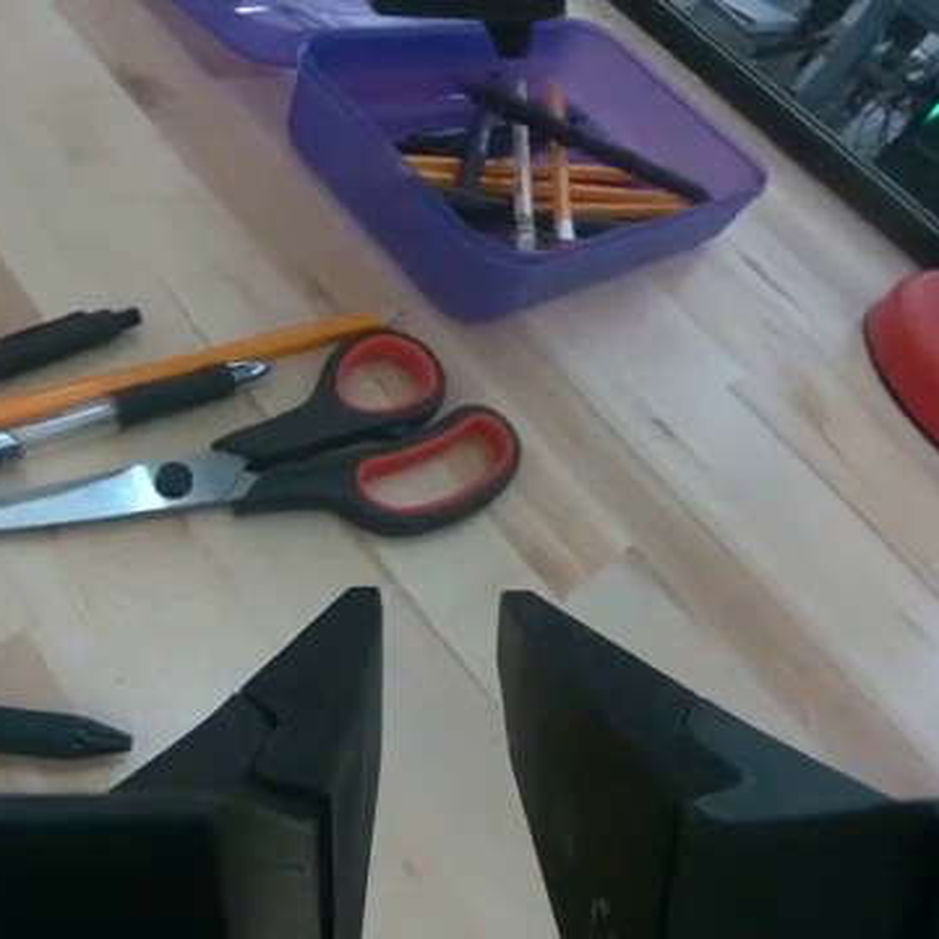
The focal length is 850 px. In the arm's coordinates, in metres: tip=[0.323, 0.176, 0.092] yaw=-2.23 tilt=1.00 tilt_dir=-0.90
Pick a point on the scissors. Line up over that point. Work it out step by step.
Scissors: pixel (303, 460)
Going straight down, the gripper lands at: (242, 812)
Gap right in the picture ~ 0.010 m
Gap up in the picture ~ 0.104 m
Picture right, in the arm's axes = (cos(yaw), sin(yaw)) = (cos(-2.23), sin(-2.23)) = (-0.612, -0.790)
Picture up, in the arm's axes = (-sin(yaw), cos(yaw)) = (0.790, -0.612)
Move = gap right * picture right + gap up * picture up = 0.010 * (-0.612, -0.790) + 0.104 * (0.790, -0.612) = (0.076, -0.072) m
New position = tip + move = (0.323, 0.176) + (0.076, -0.072) = (0.399, 0.104) m
Distance to move = sqrt(0.076**2 + (-0.072)**2) = 0.105 m
Lined up before moving (within 0.02 m)? 0.105 >= 0.02, so no
